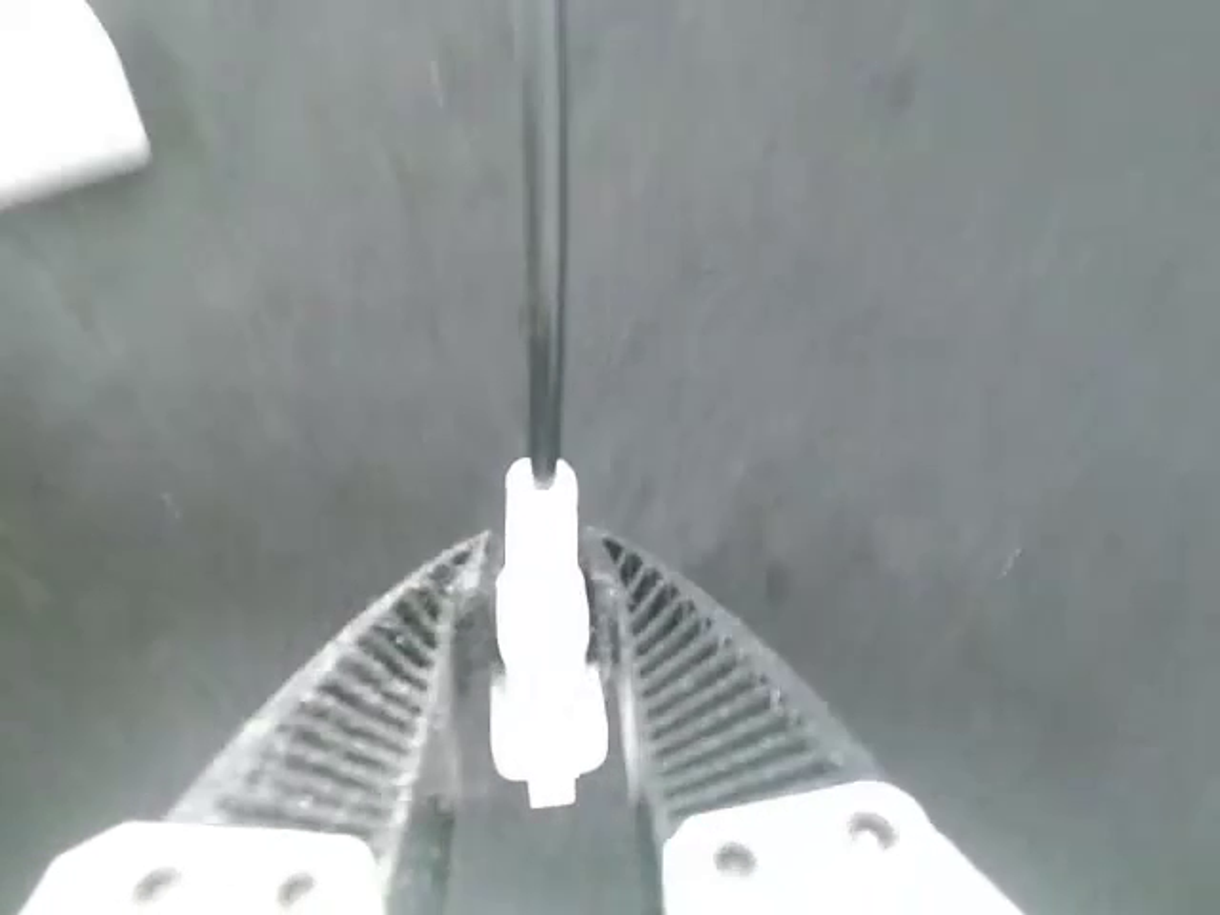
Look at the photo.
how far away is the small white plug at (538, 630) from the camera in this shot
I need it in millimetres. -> I'd say 116mm.
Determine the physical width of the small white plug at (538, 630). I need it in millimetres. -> That'd be about 13mm.
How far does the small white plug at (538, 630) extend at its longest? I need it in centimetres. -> around 4.5cm
